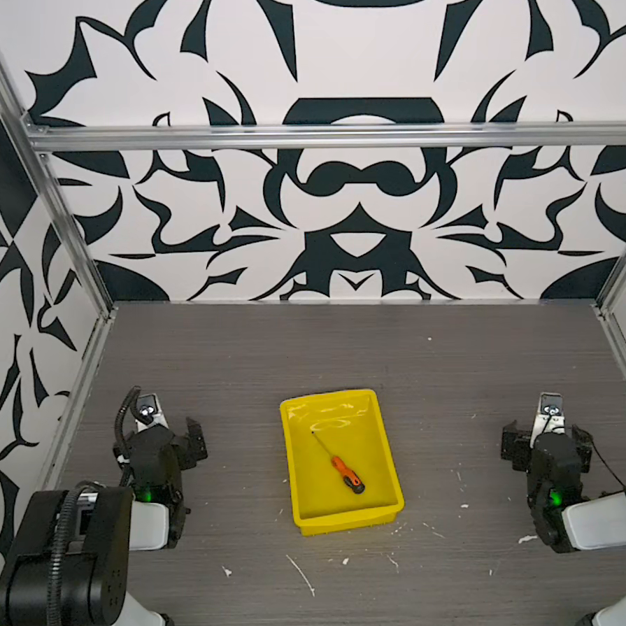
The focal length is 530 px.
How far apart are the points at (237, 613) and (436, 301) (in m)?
0.808
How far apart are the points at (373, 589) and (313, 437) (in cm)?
29.2
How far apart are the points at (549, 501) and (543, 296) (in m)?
0.662
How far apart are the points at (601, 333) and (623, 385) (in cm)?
15.0
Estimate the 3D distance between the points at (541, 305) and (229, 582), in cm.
91.7
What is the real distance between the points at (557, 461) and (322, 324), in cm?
66.5
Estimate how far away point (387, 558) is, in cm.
86.8
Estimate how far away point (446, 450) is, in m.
0.973
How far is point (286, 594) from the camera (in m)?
0.833
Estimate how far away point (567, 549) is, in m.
0.699
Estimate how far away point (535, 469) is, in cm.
77.1
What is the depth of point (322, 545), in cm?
87.5
